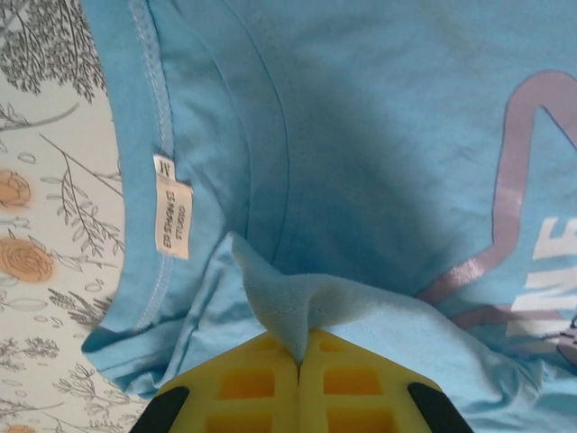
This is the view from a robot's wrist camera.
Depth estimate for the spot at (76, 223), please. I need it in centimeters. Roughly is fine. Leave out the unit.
16
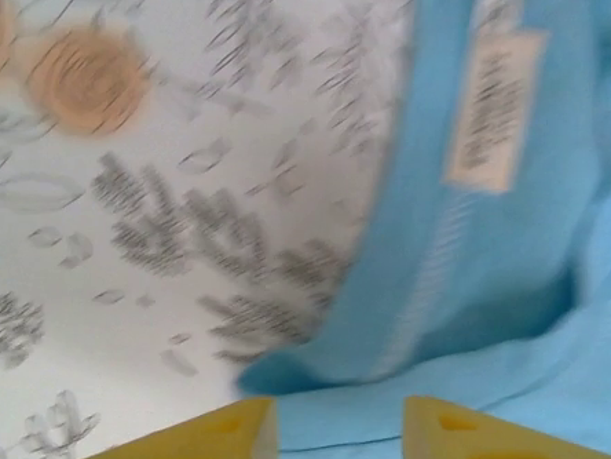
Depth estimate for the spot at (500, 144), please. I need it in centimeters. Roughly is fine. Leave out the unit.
14
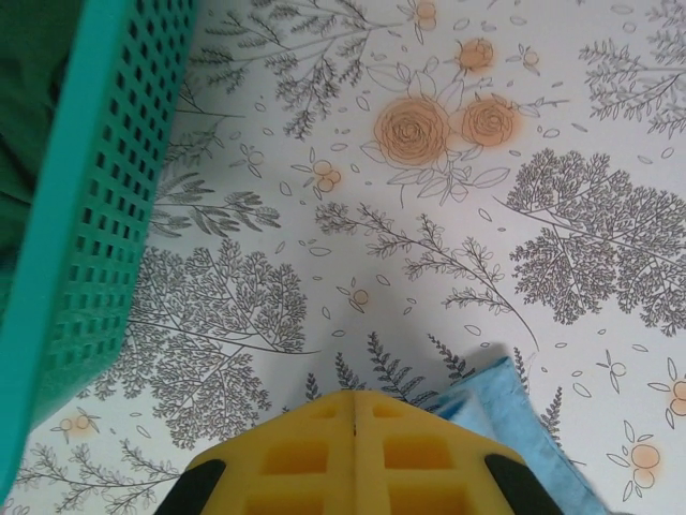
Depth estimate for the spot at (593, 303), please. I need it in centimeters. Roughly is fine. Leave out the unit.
21
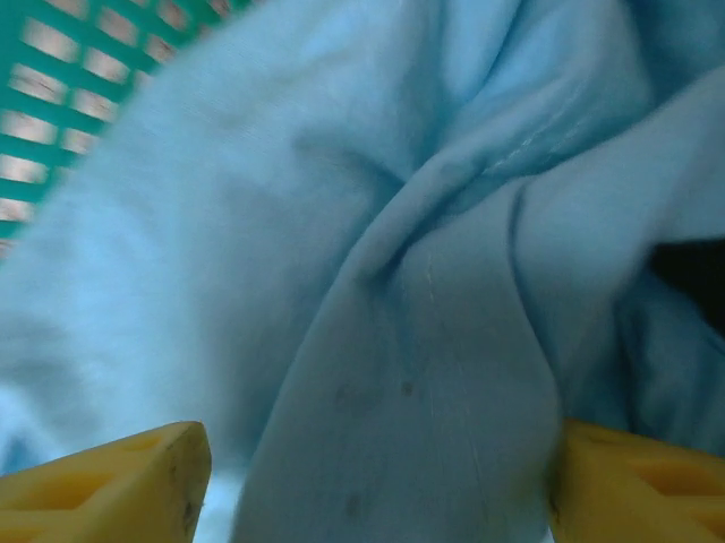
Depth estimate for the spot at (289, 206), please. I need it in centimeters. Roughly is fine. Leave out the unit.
10
